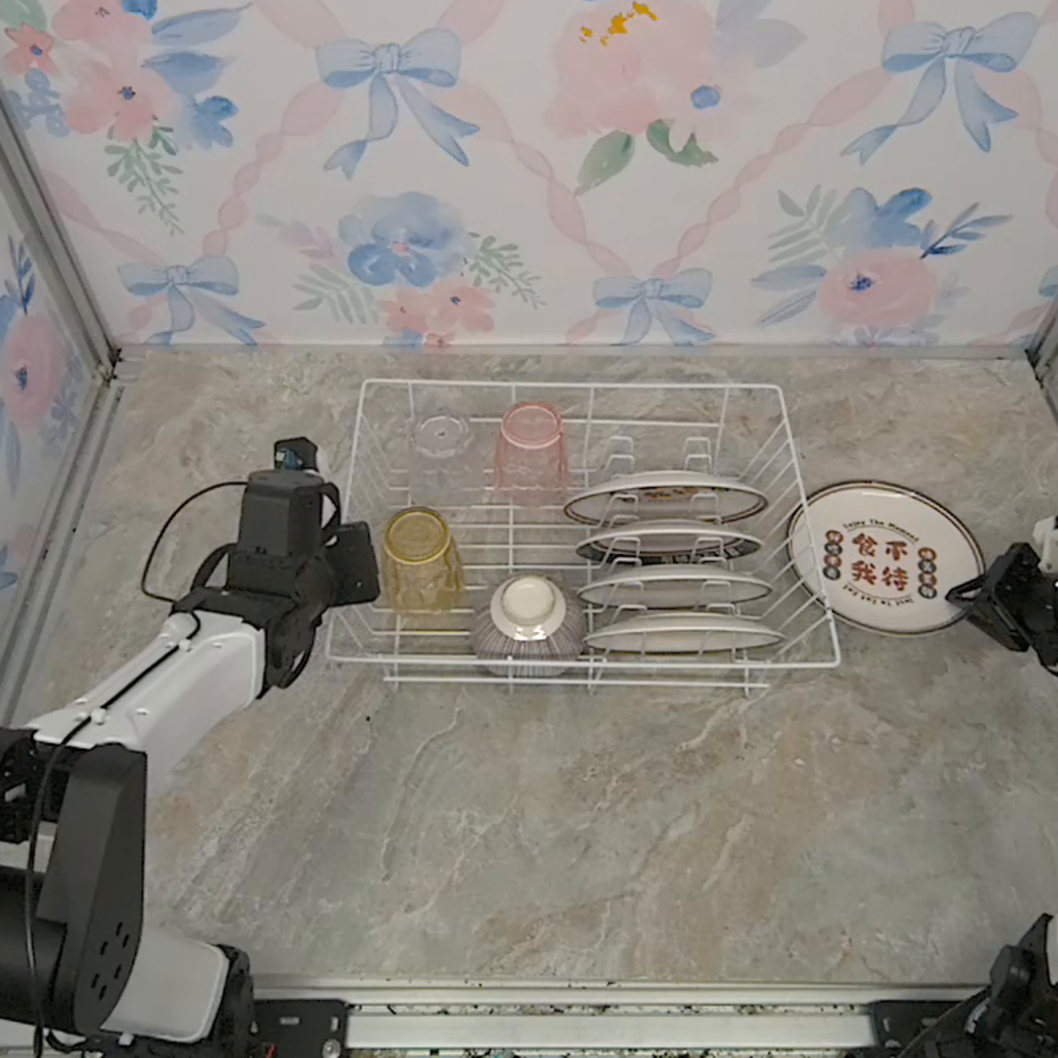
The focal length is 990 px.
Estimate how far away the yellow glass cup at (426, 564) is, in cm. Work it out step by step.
True size ≈ 10.3 cm
Endpoints: (426, 509), (426, 618)
Size in the image = 618 - 509 = 109 px
Depth = focal length * true size / size in the image = 990 * 10.3 / 109 = 93.6 cm
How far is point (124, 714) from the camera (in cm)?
51.3
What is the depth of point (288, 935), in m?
0.811
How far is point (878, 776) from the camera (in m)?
0.896
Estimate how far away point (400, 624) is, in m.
0.972
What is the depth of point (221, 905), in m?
0.826
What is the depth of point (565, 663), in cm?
92.0
